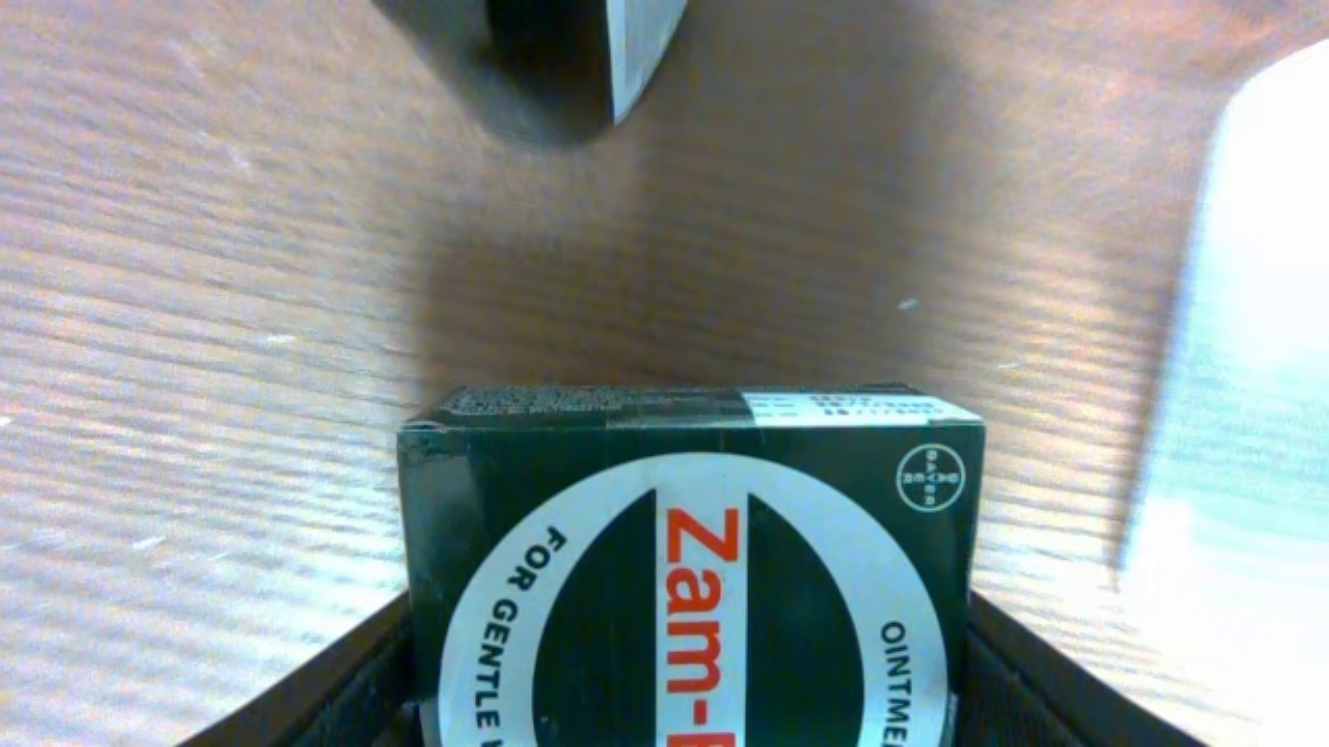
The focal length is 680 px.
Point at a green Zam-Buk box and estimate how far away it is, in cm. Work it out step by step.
Pixel: (690, 548)
Endpoints: (410, 566), (968, 566)
Size in the image = 968 - 410 = 558 px
Actual size ≈ 5.9 cm
Depth = focal length × actual size / size in the image = 680 × 5.9 / 558 = 7.2 cm
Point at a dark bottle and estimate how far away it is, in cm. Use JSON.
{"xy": [547, 63], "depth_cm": 11.4}
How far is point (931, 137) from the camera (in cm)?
12.0
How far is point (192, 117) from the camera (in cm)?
11.1
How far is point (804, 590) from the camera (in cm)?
7.1
